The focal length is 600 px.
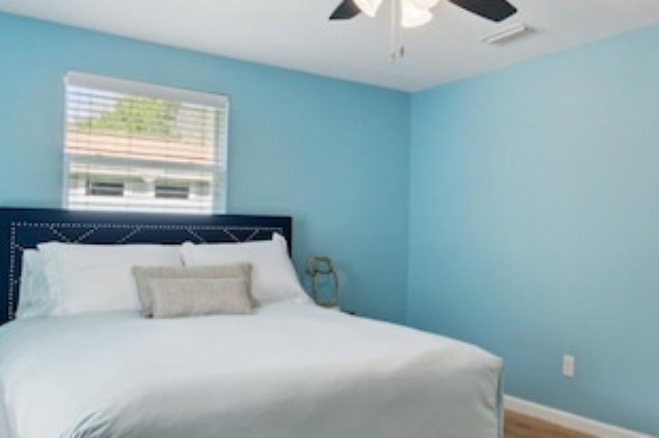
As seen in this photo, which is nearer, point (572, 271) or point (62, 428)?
point (62, 428)

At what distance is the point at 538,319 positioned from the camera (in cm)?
378

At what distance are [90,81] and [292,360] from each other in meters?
2.60

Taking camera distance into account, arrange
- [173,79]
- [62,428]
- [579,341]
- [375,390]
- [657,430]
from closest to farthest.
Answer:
[62,428] < [375,390] < [657,430] < [579,341] < [173,79]

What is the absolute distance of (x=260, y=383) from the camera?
192cm

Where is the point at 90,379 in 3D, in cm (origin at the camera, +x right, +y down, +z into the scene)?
(-68, 48, 192)

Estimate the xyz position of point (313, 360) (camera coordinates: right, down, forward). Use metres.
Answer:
(-0.04, 0.49, 2.10)

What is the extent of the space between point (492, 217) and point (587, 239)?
2.84 ft

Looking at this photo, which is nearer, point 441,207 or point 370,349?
point 370,349

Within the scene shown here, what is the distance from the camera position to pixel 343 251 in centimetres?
475

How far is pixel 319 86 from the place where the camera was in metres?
4.71

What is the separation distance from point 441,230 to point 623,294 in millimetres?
1741

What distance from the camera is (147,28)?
3.92 metres

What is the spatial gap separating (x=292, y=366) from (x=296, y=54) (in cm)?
268

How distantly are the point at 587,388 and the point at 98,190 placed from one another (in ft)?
10.5

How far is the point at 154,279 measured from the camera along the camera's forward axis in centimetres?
331

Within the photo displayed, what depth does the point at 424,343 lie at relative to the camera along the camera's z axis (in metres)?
2.36

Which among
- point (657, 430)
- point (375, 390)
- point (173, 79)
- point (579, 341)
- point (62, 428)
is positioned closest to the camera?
point (62, 428)

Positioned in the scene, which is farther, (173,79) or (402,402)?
(173,79)

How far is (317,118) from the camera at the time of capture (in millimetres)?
4685

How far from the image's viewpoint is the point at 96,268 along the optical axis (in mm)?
3497

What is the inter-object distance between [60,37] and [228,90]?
97 cm

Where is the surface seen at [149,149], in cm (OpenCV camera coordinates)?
(-108, -42, 417)
